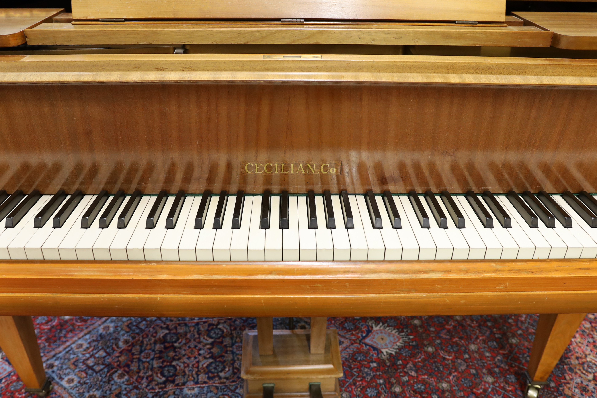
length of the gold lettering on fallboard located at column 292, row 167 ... 150 mm
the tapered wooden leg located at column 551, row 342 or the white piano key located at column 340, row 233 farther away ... the tapered wooden leg
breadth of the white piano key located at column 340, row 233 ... 22 mm
